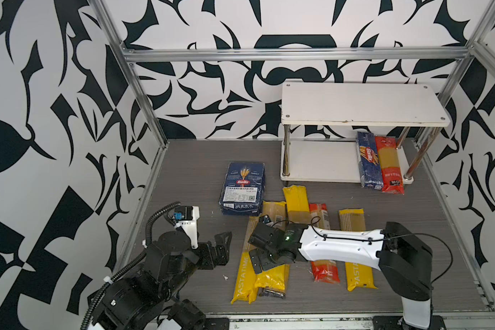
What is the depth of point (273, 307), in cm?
79.7
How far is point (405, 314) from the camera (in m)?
0.626
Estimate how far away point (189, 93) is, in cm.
109.2
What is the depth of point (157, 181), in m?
1.126
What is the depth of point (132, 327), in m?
0.426
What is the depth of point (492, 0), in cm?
82.7
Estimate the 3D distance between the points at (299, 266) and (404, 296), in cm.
40.8
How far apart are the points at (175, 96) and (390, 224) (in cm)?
95.0
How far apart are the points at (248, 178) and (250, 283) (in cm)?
36.7
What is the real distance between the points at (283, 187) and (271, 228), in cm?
37.9
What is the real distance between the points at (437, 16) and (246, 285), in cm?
103.0
